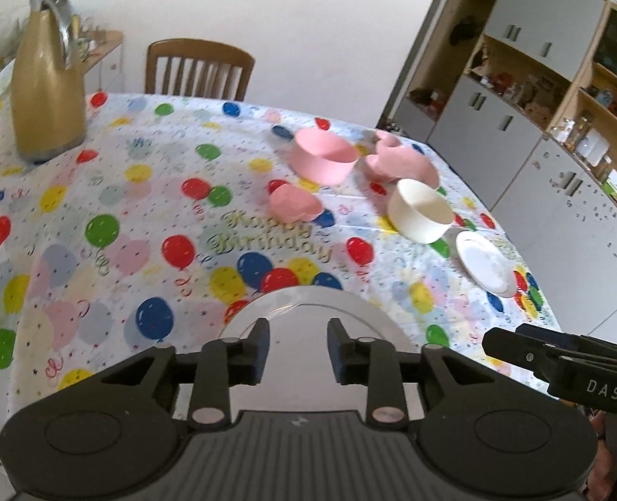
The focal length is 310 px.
Determine whether the spot at column 496, row 81 or the spot at column 252, row 232 is closer to the camera.
The spot at column 252, row 232

What's the camera's distance to the spot at column 470, row 94? (Unit: meters) Round it.
Around 2.16m

Tell me if the spot at column 441, row 301 is farther away than the spot at column 532, row 299. (yes/no)
No

Where along the depth axis is the spot at column 159, row 184, counting from the camera? (Unit: meters) Round it.
Around 0.38m

how far between the spot at column 441, row 301 and the spot at column 532, row 299
(Unit: meters) Round it.
Around 0.28m

How far does the spot at column 390, row 278 lie from the point of view of this shot? (Unit: meters) Round it.
Around 0.40m

